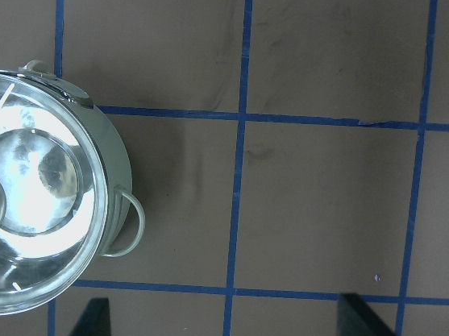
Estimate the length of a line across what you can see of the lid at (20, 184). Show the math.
True size ≈ 23.5 cm
Edges: (20, 74), (20, 311)
Apparent size = 311 − 74 = 237 px
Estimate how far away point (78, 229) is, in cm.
40.9
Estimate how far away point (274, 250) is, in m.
0.497
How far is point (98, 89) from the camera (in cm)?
48.0
